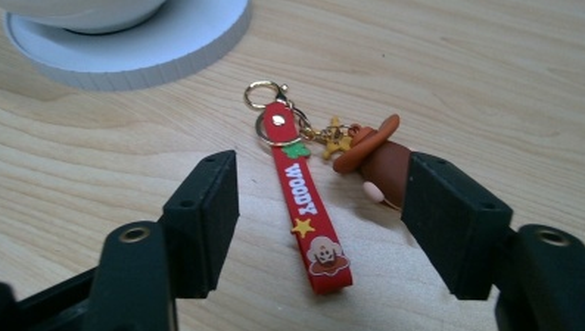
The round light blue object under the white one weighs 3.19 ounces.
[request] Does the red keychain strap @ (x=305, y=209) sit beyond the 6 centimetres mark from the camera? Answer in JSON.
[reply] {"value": true}
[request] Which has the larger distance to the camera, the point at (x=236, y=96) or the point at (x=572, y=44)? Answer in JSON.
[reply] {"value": "point at (x=572, y=44)"}
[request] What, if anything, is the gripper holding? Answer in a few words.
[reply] Nothing, its fingers are empty.
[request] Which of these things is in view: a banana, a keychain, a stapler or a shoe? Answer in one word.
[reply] Keychain
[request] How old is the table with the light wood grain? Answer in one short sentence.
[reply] I can't tell the table's age from the photo.
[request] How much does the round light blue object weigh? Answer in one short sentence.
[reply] It weighs 3.19 ounces.
